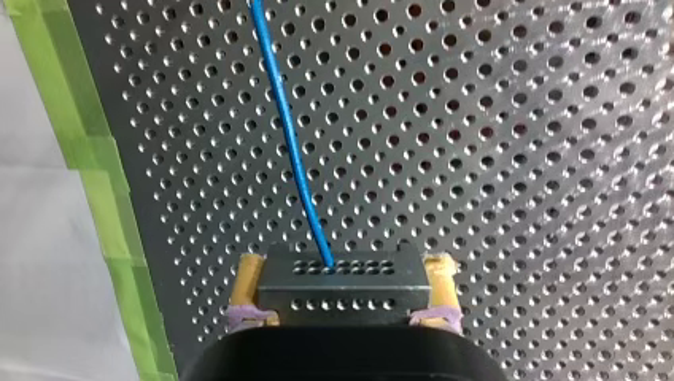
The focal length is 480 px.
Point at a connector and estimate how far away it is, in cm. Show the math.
Location: (342, 289)
Opposite edges: (258, 287), (426, 283)
Span in pixels = √((426 - 258)² + (287 - 283)²) = 168 px
Physical span ≈ 4.0 cm
Depth = focal length × physical span / span in pixels = 480 × 4.0 / 168 = 11.4 cm
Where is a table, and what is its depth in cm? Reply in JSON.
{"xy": [515, 159], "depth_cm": 31.7}
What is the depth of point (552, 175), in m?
0.313
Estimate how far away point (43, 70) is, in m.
0.356
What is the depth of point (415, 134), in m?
0.320
